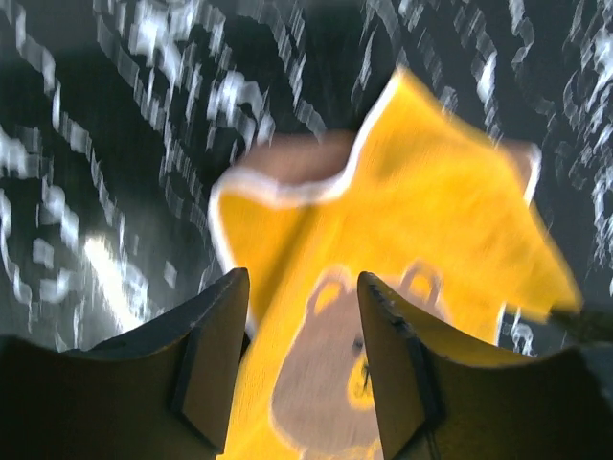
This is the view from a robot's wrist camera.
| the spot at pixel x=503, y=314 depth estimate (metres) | 0.32 |
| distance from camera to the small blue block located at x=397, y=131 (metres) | Not in this picture |
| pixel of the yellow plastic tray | Not found |
